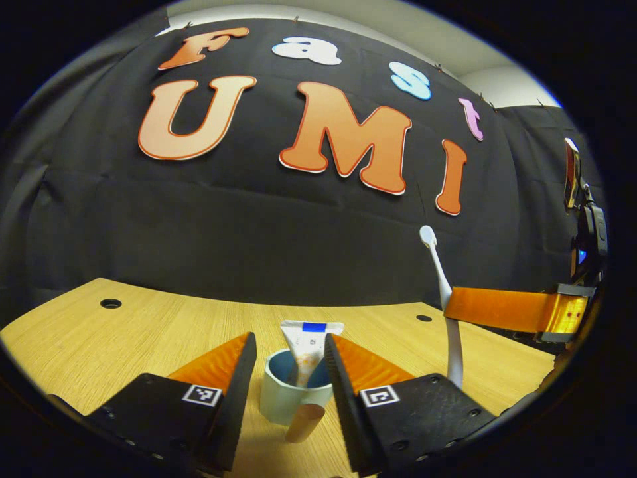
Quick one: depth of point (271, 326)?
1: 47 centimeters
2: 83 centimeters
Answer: 1
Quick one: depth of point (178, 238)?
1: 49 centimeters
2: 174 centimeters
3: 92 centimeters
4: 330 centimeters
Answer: 1
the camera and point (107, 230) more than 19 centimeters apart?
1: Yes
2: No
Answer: 1
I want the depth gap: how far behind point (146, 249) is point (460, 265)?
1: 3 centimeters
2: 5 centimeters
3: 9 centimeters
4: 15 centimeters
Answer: 4
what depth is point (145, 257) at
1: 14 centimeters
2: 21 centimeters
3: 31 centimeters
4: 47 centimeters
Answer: 4
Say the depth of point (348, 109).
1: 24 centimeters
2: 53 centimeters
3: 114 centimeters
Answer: 2
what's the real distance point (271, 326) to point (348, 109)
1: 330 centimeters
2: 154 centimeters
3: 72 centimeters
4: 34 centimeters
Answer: 3
